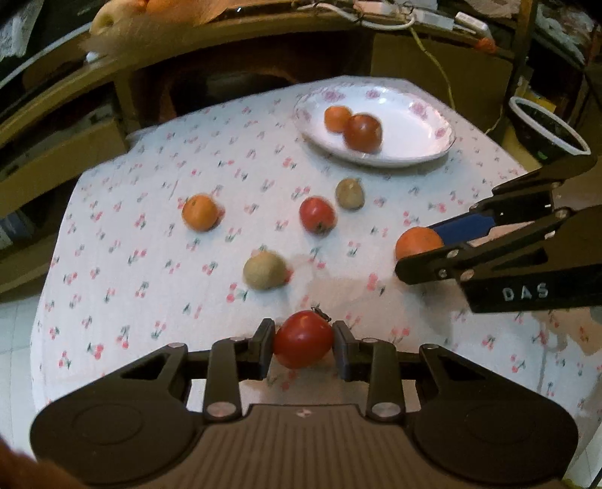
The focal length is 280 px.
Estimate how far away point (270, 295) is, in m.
0.191
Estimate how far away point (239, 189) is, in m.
0.252
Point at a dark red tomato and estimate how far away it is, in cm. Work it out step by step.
Pixel: (304, 338)
Opposite edges: (284, 322), (320, 358)
Apparent size = sqrt((320 - 284)^2 + (358 - 322)^2) = 51 px
Physical size: about 2.6 cm
Distance from the camera = focal length * physical size / apparent size = 280 * 2.6 / 51 = 14.3 cm
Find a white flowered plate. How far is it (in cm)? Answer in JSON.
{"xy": [417, 134], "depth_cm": 28.7}
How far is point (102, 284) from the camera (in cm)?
19.2
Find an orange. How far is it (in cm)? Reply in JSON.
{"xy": [199, 213], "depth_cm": 21.0}
